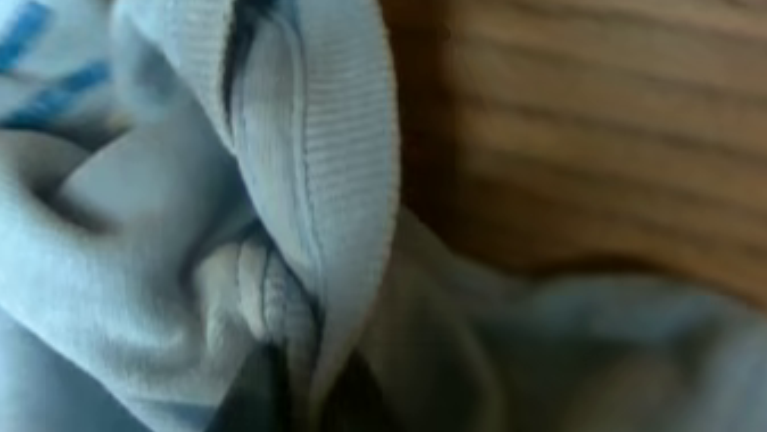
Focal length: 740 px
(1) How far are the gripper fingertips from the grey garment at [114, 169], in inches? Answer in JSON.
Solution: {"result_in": 2}
